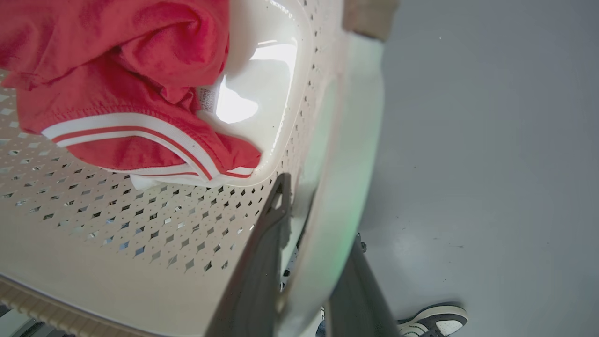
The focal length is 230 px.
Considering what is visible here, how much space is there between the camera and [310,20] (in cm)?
18.8

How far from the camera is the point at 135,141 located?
0.181m

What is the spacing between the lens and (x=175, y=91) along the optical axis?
0.179m

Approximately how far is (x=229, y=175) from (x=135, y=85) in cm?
10.3

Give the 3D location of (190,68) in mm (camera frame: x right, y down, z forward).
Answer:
(-78, -73, 168)

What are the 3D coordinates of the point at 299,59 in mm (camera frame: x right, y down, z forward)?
(2, -93, 197)

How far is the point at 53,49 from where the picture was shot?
13.7 centimetres

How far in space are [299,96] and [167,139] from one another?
11.5cm

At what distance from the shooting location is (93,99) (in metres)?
0.152

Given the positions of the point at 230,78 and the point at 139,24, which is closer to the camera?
the point at 139,24

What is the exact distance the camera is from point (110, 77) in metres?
0.156

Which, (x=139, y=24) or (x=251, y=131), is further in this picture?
(x=251, y=131)

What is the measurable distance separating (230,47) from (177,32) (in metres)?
0.046

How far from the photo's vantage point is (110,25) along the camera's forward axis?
5.47 inches

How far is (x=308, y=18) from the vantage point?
0.619 feet

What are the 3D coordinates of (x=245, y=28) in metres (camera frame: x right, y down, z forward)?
(-0.043, -0.115, 0.189)

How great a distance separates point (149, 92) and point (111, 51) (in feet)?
0.112

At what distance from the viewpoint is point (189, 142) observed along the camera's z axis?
0.622 ft

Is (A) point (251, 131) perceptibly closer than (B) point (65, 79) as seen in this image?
No

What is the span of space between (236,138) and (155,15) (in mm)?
109

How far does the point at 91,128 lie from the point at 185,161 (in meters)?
0.067
